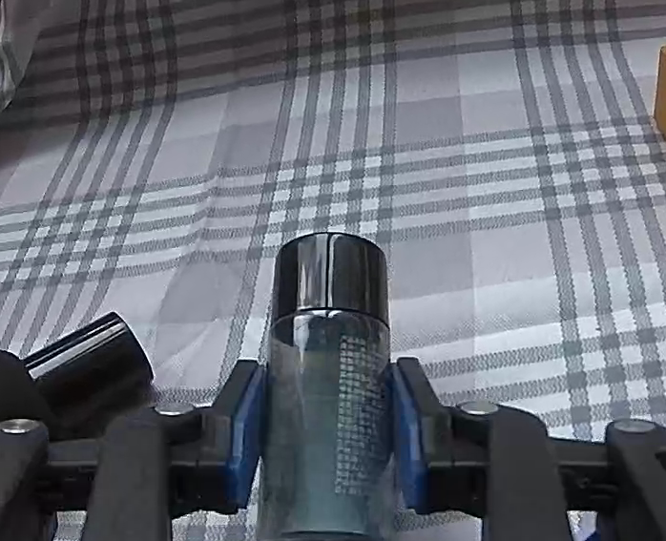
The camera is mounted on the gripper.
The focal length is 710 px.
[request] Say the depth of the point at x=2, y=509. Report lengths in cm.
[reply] 6.7 cm
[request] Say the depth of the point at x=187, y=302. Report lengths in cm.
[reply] 22.6 cm
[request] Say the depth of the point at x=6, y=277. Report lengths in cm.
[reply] 25.1 cm
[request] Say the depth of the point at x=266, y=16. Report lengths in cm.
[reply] 29.6 cm
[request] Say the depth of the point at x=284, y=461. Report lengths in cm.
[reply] 12.3 cm
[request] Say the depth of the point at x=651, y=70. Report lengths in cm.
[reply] 26.6 cm
